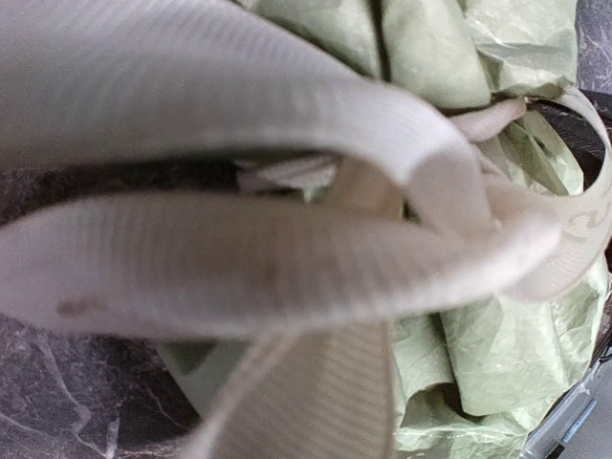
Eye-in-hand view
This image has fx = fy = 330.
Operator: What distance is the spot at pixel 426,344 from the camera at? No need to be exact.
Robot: Estimated at 0.08 meters.
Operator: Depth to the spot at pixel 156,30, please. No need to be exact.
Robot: 0.05 meters or so.
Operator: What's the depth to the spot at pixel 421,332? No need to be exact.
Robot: Roughly 0.08 meters.
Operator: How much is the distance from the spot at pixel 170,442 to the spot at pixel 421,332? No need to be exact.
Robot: My estimate is 0.09 meters.
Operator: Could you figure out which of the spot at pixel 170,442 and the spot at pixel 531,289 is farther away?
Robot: Probably the spot at pixel 170,442.
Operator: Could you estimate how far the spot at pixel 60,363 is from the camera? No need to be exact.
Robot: Depth: 0.07 meters.
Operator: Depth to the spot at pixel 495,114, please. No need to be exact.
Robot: 0.07 meters from the camera.
